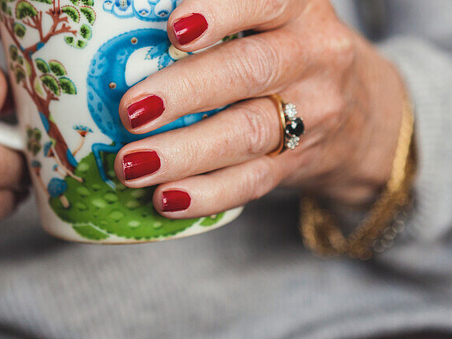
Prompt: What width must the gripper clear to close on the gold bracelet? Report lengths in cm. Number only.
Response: 5.4

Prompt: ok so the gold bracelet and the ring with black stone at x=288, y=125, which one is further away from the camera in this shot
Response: gold bracelet

